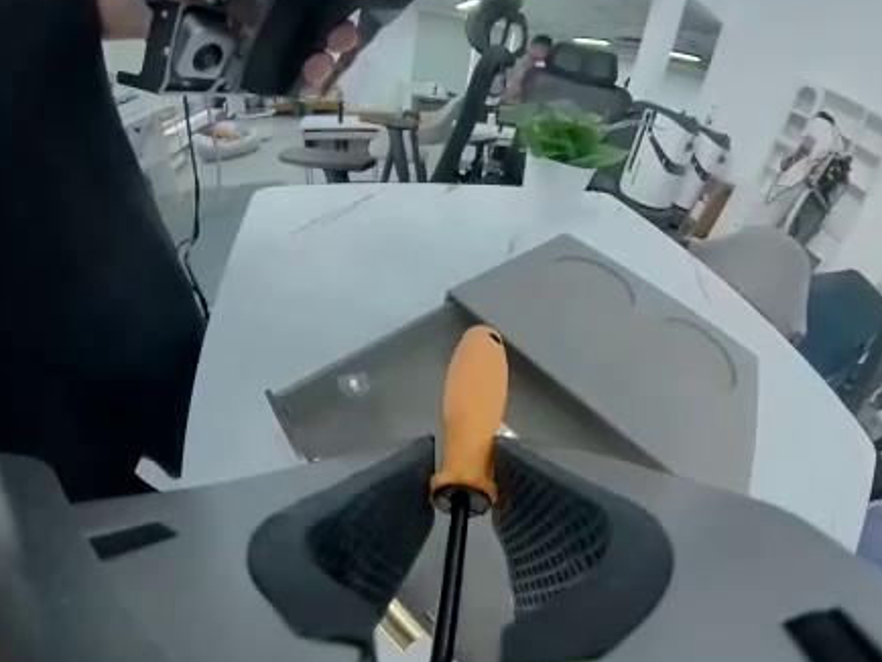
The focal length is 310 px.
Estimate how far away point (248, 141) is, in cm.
251.7
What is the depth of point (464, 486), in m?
0.092
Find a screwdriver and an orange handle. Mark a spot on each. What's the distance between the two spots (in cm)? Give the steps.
Screwdriver: at (464, 492), depth ≈ 9.2 cm
Orange handle: at (478, 368), depth ≈ 11.7 cm
Gap across the image ≈ 3.8 cm
Depth gap = 11.7 − 9.2 = 2.5 cm
Total distance = √(gap across the image² + depth gap²) = √(3.8² + 2.5²) = 4.5 cm
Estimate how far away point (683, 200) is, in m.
2.517
